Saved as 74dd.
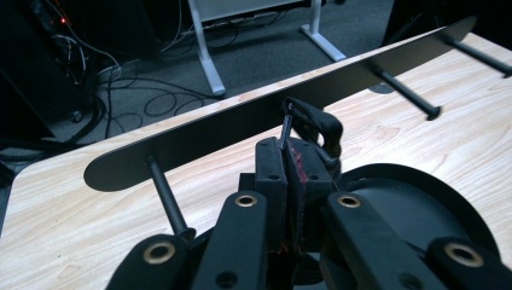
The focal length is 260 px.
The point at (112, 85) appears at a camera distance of 5.1 ft.
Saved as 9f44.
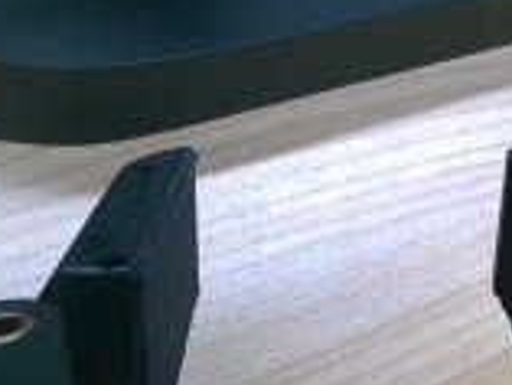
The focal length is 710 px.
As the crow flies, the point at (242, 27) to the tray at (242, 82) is 0.1 ft.
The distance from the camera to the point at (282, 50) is 0.5 ft.
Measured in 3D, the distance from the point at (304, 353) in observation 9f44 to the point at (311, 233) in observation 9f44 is 0.1 ft.
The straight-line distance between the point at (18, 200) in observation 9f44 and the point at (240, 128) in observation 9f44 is 0.2 ft.
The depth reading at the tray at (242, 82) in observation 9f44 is 0.6 ft.
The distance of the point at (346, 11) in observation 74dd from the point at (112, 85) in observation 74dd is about 5.7 ft.
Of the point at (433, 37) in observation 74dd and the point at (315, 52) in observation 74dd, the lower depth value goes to the point at (433, 37) in observation 74dd.
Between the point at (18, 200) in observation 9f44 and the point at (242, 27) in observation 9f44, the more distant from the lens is the point at (242, 27) in observation 9f44.
